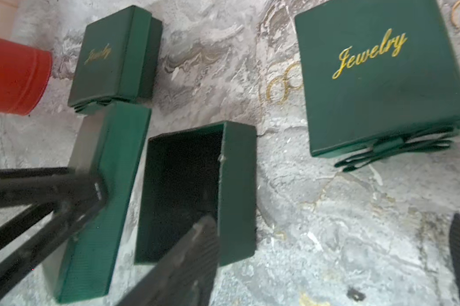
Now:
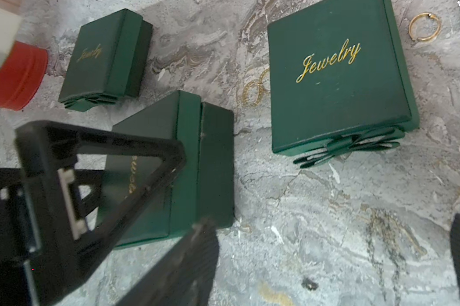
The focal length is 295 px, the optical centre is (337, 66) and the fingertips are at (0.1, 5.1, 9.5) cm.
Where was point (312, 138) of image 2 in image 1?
[357, 139]
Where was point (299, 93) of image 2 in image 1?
[337, 89]
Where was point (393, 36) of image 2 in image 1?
[441, 24]
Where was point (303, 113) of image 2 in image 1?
[344, 112]
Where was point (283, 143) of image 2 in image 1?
[323, 146]
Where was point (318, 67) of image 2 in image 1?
[357, 61]
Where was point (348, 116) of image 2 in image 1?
[397, 114]
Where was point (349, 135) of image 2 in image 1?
[398, 135]
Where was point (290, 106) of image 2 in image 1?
[328, 105]
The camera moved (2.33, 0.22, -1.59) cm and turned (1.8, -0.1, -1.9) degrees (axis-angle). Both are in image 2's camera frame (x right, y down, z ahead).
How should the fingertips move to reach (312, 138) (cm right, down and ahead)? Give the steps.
Match in image 1: (357, 139)
Lens distortion: small
Corrected for the turn = (357, 139) rotated by (-1.8, 0.1, 1.9) degrees = (355, 150)
Shift in x = 355 - 312 = 43 px
Pixels from centre = 355 - 337 = 18 px
Depth = (focal length * move right - pixels from centre * move ahead) / shift = (295 * 2.33 - 18 * (-1.59)) / 43 = (687.35 - (-28.62)) / 43 = 715.97 / 43 = 16.7 cm
Right of the camera ≈ -1.4 cm
Down from the camera ≈ 3.8 cm
From the fingertips = (right, down, depth) - fingertips = (-1.4, 3.8, 16.7) - (0.1, 5.1, 9.5) = (-1.5, -1.3, 7.2) cm
Between the fingers? no
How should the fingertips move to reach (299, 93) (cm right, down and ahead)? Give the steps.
Match in image 1: (337, 89)
Lens distortion: small
Corrected for the turn = (337, 89) rotated by (-1.8, 0.1, 1.9) degrees = (337, 98)
Shift in x = 337 - 299 = 38 px
Pixels from centre = 337 - 337 = 0 px
Depth = (focal length * move right - pixels from centre * move ahead) / shift = (295 * 2.33 - 0 * (-1.59)) / 38 = (687.35 - 0) / 38 = 687.35 / 38 = 18.1 cm
Right of the camera ≈ -2.4 cm
Down from the camera ≈ 1.5 cm
From the fingertips = (right, down, depth) - fingertips = (-2.4, 1.5, 18.1) - (0.1, 5.1, 9.5) = (-2.5, -3.6, 8.6) cm
Between the fingers? no
